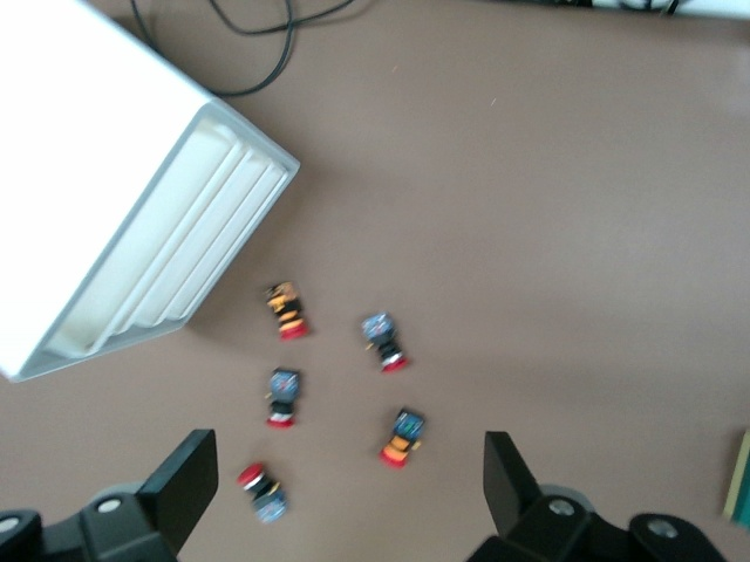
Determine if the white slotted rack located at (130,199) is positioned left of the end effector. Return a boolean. True
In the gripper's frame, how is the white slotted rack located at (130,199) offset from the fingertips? 185 mm to the left / 113 mm up / 200 mm forward
